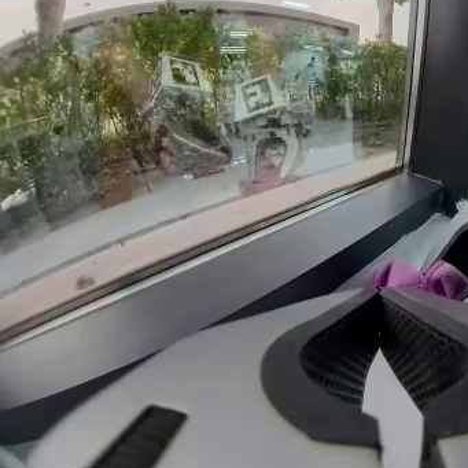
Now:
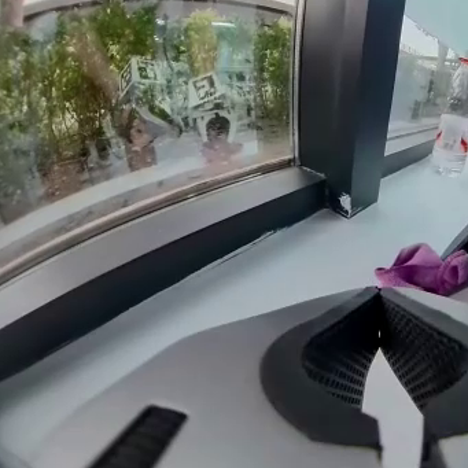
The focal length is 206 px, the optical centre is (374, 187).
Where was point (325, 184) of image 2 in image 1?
[441, 190]
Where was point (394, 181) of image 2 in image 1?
out of view
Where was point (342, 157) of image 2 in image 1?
[464, 164]
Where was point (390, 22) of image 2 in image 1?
out of view
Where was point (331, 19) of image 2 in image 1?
[460, 39]
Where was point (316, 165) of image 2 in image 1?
[429, 171]
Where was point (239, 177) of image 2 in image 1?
[361, 182]
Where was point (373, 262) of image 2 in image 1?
out of view
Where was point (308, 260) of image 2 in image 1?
hidden
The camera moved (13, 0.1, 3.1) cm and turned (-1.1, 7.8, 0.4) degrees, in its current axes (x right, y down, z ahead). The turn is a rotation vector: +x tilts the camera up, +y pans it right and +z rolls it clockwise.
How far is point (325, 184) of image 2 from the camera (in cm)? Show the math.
Same point in image 1: (441, 190)
Lens distortion: small
Without the rotation = (441, 190) rotated by (1.1, -7.8, -0.4) degrees = (411, 186)
Shift in x = 411 − 325 = 86 px
Pixels from centre = 411 − 374 = 37 px
Depth = (focal length × move right − pixels from centre × move ahead) ÷ shift = (206 × 13 − 37 × 3.1) ÷ 86 = (2678 − 114.7) ÷ 86 = 2563.3 ÷ 86 = 29.8 cm
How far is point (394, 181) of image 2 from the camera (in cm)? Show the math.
Same point in image 1: out of view, so can't triangulate
Estimated depth ≈ 43.4 cm
